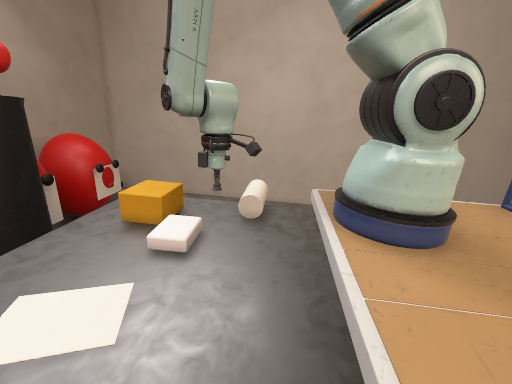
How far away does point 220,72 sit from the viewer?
2.877 metres

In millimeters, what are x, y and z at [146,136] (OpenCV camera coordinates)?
(-1513, -767, 3241)

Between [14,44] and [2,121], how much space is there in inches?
63.01

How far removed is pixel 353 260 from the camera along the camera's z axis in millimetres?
284

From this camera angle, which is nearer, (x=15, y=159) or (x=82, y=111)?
(x=15, y=159)

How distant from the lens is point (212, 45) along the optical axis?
2798 mm

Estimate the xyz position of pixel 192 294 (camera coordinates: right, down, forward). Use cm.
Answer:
(-14.3, 23.1, 52.8)

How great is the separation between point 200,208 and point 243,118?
224.9 centimetres

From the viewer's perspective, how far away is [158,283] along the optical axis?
0.556 m

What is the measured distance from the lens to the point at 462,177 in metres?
2.896

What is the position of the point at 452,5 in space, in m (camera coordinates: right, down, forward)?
(2.019, -1.916, 2.410)

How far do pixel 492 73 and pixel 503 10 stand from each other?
0.580m

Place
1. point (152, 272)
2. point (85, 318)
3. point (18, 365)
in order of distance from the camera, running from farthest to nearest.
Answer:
1. point (152, 272)
2. point (85, 318)
3. point (18, 365)

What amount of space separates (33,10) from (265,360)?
3.359 metres

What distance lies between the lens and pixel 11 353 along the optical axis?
380 mm

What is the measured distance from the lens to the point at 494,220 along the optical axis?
0.433m

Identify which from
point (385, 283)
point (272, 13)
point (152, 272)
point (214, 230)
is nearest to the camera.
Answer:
point (385, 283)

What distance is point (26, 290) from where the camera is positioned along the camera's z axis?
1.681ft

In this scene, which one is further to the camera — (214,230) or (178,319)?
(214,230)

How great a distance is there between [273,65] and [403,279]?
2988 mm

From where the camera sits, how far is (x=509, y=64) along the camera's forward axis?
249.9cm

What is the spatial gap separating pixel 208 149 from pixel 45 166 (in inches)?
94.88

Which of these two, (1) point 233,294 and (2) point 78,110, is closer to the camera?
(1) point 233,294
